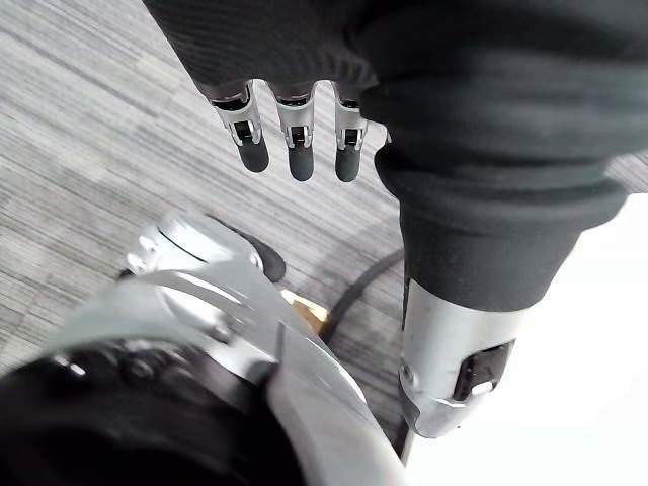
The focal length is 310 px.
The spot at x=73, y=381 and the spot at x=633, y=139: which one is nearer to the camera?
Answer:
the spot at x=633, y=139
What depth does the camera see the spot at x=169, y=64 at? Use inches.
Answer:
20.5 inches
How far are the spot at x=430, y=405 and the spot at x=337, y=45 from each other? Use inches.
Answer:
3.9 inches
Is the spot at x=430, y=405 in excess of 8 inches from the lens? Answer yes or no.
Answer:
no
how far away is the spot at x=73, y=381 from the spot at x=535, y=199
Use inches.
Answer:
6.2 inches
